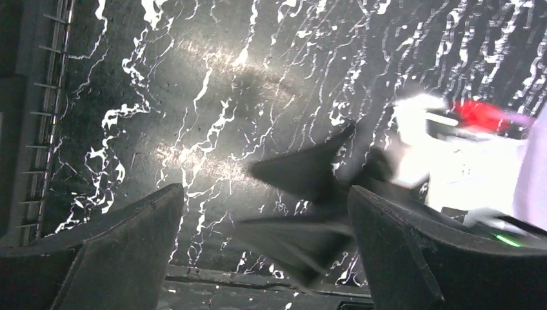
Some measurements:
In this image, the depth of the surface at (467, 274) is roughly 6.1cm.
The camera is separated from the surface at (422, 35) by 48.7cm.
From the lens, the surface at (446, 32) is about 50.1cm away.
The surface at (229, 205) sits 45.8cm from the camera.
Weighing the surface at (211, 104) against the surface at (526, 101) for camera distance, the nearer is the surface at (211, 104).
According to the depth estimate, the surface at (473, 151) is 60.5cm from the camera.
